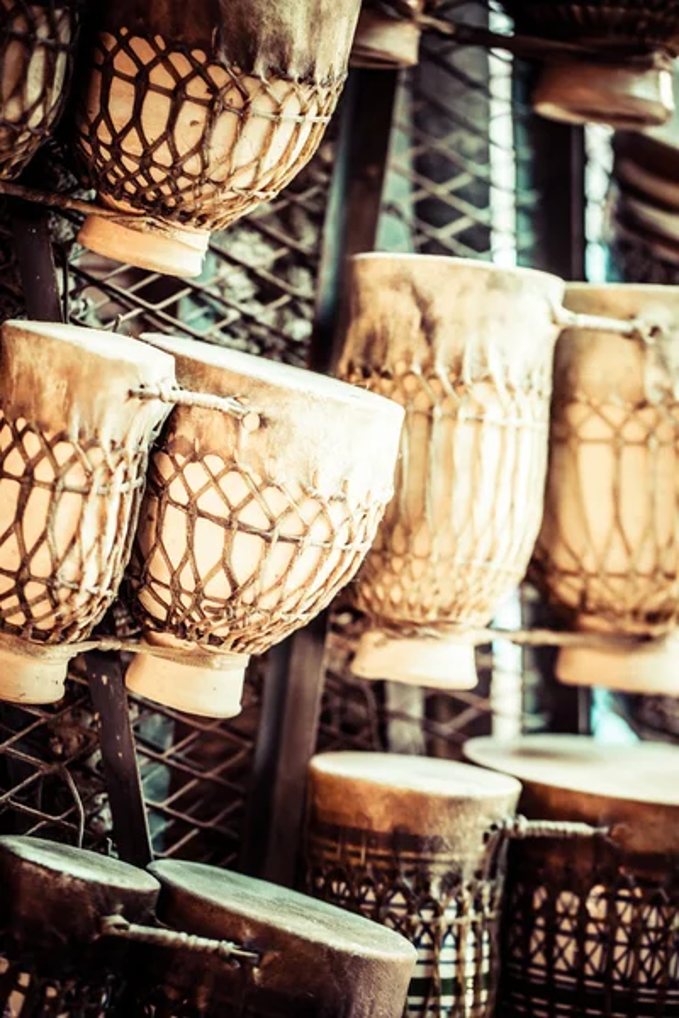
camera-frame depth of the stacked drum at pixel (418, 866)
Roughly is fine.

approx. 1.5 m

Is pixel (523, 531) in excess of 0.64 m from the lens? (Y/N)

Y

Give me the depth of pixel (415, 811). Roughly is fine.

approx. 1.5 m

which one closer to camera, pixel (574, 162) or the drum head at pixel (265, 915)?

the drum head at pixel (265, 915)

